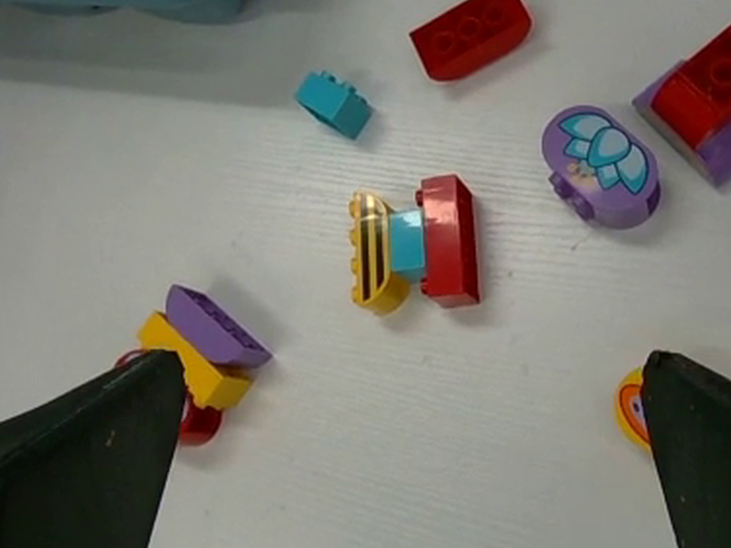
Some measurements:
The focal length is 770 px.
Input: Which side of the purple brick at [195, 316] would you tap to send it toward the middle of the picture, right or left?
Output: left
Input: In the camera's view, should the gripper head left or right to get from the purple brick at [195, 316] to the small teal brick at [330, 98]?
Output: right
